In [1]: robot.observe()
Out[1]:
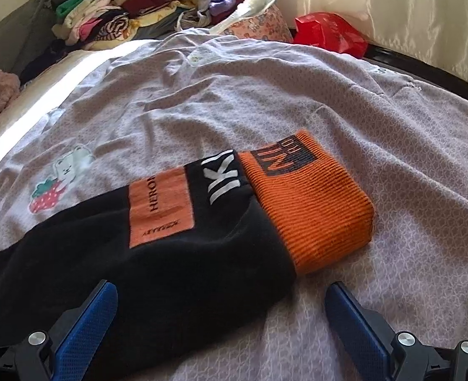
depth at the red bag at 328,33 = 988 mm.
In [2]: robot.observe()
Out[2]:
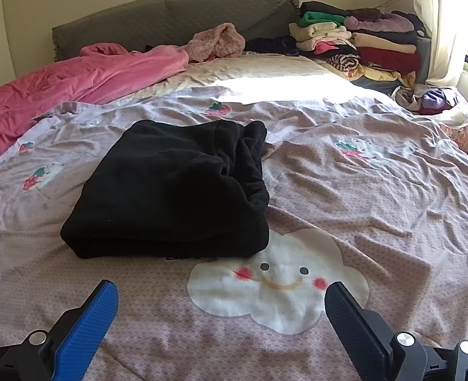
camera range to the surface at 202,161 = 215 mm.
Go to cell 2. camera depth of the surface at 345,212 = 253 mm.
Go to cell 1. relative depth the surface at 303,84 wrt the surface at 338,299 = 106 mm.
